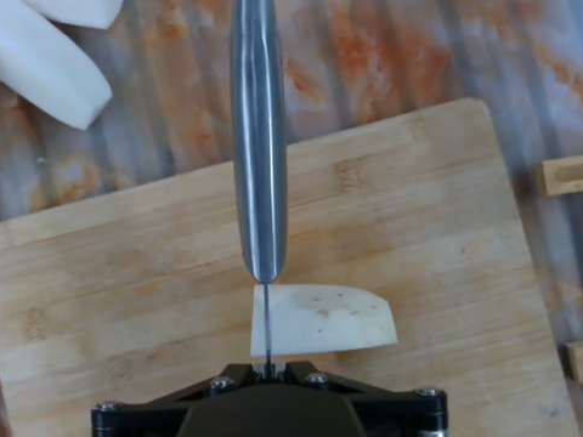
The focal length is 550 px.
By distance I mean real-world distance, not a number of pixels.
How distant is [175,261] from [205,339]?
2.04 inches

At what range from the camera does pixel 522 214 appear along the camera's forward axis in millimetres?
355

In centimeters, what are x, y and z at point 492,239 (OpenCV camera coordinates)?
(12.2, 1.3, 33.7)

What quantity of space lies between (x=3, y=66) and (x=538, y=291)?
359 millimetres

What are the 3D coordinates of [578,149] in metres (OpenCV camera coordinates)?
(0.182, -0.044, 0.357)

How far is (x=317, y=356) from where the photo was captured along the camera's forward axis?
0.330m

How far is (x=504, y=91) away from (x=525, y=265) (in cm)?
11.2

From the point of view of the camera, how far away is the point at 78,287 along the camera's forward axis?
1.121ft

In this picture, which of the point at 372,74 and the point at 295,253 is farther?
the point at 372,74

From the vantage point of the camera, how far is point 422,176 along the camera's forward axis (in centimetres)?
34.1

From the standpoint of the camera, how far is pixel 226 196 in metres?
0.343

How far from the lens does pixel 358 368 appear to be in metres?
0.335

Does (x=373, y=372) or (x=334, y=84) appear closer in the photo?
(x=373, y=372)

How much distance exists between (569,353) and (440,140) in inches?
6.15

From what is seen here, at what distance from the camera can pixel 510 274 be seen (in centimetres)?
33.6

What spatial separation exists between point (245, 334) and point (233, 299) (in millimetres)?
23

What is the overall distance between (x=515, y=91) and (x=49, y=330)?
333 mm

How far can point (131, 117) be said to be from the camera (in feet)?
1.192

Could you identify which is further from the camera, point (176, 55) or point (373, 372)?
point (176, 55)

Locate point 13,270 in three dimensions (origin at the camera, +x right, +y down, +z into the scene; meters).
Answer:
(-0.176, 0.033, 0.343)

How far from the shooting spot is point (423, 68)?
1.184 feet
